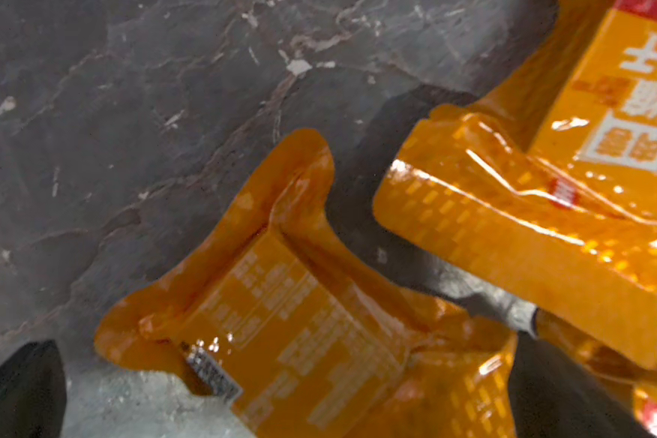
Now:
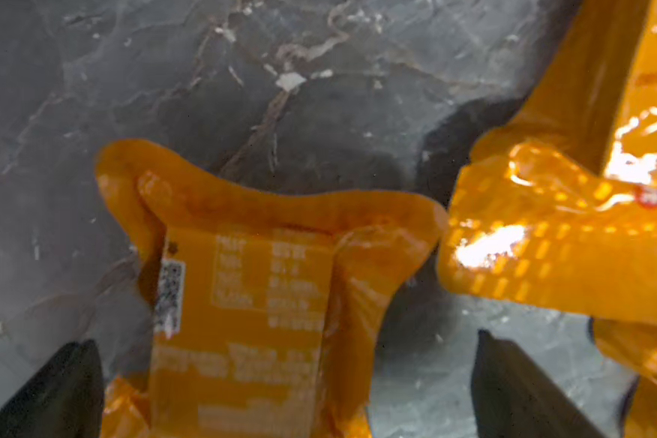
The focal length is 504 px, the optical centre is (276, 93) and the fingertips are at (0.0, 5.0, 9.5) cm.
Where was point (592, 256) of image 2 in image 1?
[501, 236]
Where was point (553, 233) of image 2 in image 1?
[475, 205]
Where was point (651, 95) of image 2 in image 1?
[581, 99]
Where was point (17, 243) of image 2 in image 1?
[39, 178]
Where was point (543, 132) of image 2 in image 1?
[492, 115]
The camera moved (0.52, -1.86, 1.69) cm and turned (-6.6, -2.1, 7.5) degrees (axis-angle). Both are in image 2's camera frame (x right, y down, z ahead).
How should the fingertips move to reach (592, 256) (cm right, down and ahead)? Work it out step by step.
In image 1: (501, 236)
Lens distortion: small
Corrected for the turn = (501, 236) rotated by (6.6, 2.1, -7.5) degrees = (531, 146)
Parallax in y = 146 − 256 = -110 px
Pixels from centre = 146 − 93 = 53 px
Depth = (focal length × move down − pixels from centre × move ahead) ÷ parallax = (504 × (-1.86) − 53 × 1.69) ÷ (-110) = (-937.44 − 89.57) ÷ (-110) = -1027.01 ÷ (-110) = 9.3 cm
Right of the camera ≈ 5.9 cm
Down from the camera ≈ 2.8 cm
Offset = (right, down, depth) − fingertips = (5.9, 2.8, 9.3) − (0.0, 5.0, 9.5) = (5.9, -2.2, -0.2) cm
Would closing now pinch that exact spot? no
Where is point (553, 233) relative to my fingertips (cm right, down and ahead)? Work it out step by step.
In image 1: (475, 205)
Lens distortion: small
Corrected for the turn = (475, 205) rotated by (6.6, 2.1, -7.5) degrees = (503, 119)
Parallax in y = 119 − 233 = -114 px
Pixels from centre = 119 − 93 = 26 px
Depth = (focal length × move down − pixels from centre × move ahead) ÷ parallax = (504 × (-1.86) − 26 × 1.69) ÷ (-114) = (-937.44 − 43.94) ÷ (-114) = -981.38 ÷ (-114) = 8.6 cm
Right of the camera ≈ 4.7 cm
Down from the camera ≈ 2.2 cm
Offset = (right, down, depth) − fingertips = (4.7, 2.2, 8.6) − (0.0, 5.0, 9.5) = (4.7, -2.8, -0.9) cm
Would closing now pinch that exact spot? no
